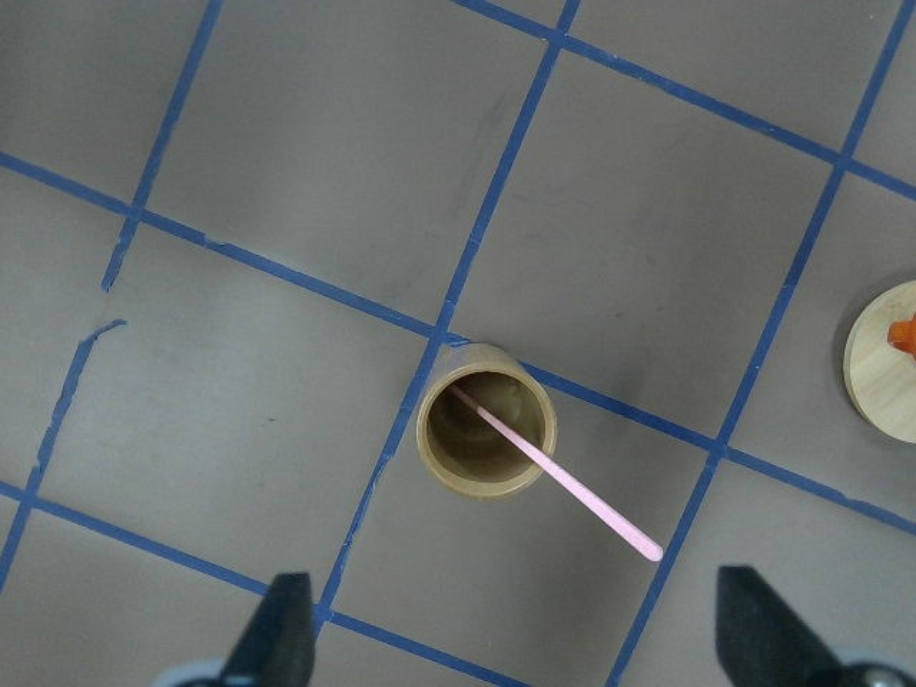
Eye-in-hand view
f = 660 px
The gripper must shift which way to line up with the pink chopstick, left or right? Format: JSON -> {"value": "right"}
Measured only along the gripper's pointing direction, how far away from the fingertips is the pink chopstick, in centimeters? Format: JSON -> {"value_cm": 16.5}
